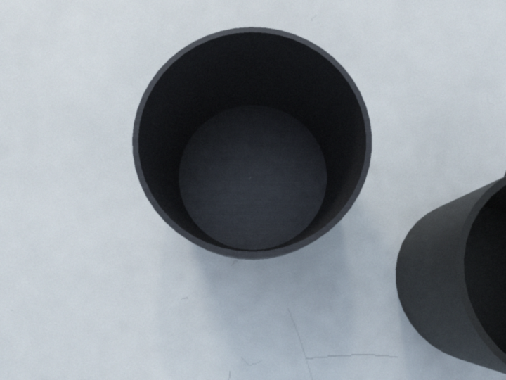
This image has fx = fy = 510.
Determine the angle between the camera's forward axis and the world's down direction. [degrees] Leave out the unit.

11

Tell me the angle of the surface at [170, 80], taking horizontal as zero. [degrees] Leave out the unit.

88

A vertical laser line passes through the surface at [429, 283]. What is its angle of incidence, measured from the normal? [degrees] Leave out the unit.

90

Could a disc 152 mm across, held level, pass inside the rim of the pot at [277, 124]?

Nope

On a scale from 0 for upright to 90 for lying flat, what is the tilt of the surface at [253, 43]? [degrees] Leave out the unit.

2

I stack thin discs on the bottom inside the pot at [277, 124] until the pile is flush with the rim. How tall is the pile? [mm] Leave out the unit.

75

